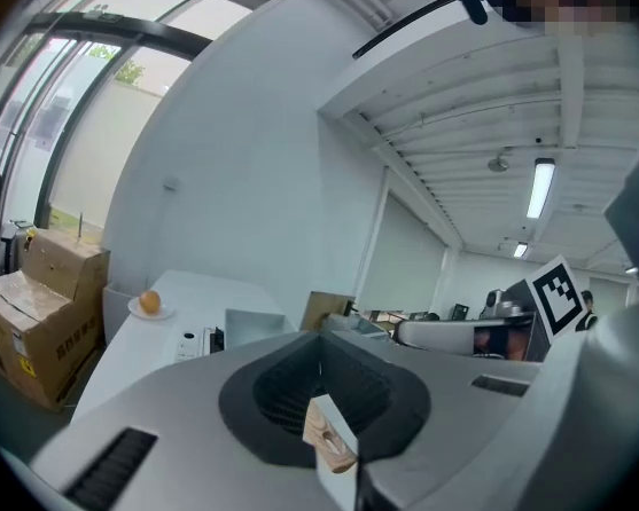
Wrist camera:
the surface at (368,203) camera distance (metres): 1.886
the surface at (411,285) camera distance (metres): 3.239
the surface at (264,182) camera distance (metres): 1.228
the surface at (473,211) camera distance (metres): 2.508
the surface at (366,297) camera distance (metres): 2.447
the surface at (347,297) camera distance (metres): 1.847
